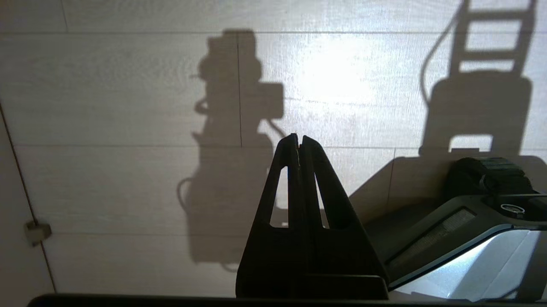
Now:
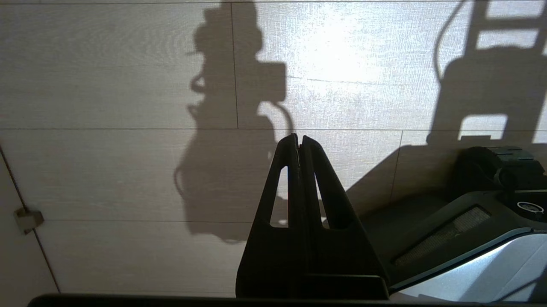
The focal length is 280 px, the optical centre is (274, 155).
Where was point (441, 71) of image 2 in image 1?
[428, 94]
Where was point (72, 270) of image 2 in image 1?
[75, 285]
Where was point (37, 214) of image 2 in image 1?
[46, 227]
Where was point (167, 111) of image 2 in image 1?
[175, 129]
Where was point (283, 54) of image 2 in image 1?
[284, 78]
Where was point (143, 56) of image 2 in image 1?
[156, 79]
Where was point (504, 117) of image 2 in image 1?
[490, 138]
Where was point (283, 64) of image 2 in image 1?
[284, 87]
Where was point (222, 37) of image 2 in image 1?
[227, 62]
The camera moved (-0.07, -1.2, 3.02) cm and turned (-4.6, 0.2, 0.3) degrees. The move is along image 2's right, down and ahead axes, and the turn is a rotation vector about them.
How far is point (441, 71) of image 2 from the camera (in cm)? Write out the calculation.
Same point in image 1: (428, 94)
Lens distortion: small
Without the rotation = (428, 94) rotated by (4.6, -0.2, -0.3) degrees = (430, 69)
Shift in x = 430 − 441 = -11 px
Pixels from centre = 430 − 274 = 156 px
Depth = (focal length × move right − pixels from centre × move ahead) ÷ shift = (280 × (-0.07) − 156 × 3.02) ÷ (-11) = (-19.6 − 471.12) ÷ (-11) = -490.72 ÷ (-11) = 44.6 cm
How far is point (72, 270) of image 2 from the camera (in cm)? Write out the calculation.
Same point in image 1: (75, 285)
Lens distortion: small
Without the rotation = (75, 285) rotated by (4.6, -0.2, -0.3) degrees = (81, 260)
Shift in y = 260 − 270 = -10 px
Pixels from centre = 260 − 155 = 105 px
Depth = (focal length × move down − pixels from centre × move ahead) ÷ shift = (280 × (-1.2) − 105 × 3.02) ÷ (-10) = (-336 − 317.1) ÷ (-10) = -653.1 ÷ (-10) = 65.3 cm
